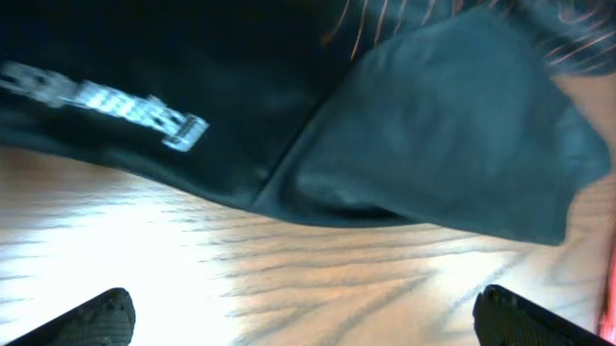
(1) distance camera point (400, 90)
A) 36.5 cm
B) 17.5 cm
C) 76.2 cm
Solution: B) 17.5 cm
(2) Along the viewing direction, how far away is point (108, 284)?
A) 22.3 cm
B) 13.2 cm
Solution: B) 13.2 cm
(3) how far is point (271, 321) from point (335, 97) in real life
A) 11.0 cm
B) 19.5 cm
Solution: A) 11.0 cm
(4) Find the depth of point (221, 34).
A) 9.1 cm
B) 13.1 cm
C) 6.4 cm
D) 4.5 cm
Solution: B) 13.1 cm
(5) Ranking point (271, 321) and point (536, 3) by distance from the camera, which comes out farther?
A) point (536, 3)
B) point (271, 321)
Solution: A) point (536, 3)
